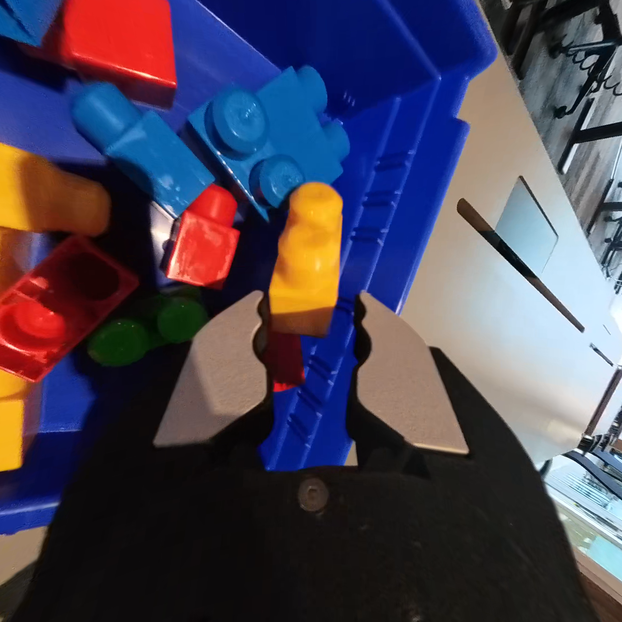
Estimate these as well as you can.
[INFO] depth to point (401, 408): 68mm
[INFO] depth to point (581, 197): 2406mm
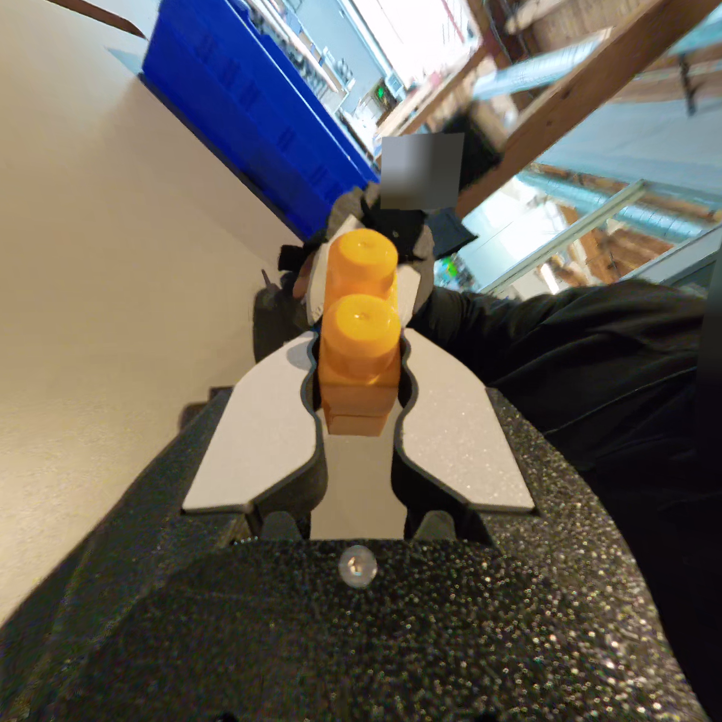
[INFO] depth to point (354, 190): 230mm
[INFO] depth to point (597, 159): 3066mm
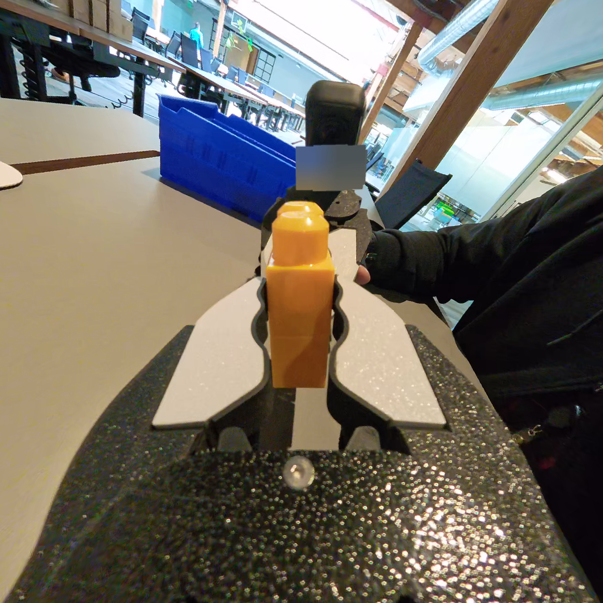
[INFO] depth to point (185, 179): 388mm
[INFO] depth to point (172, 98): 359mm
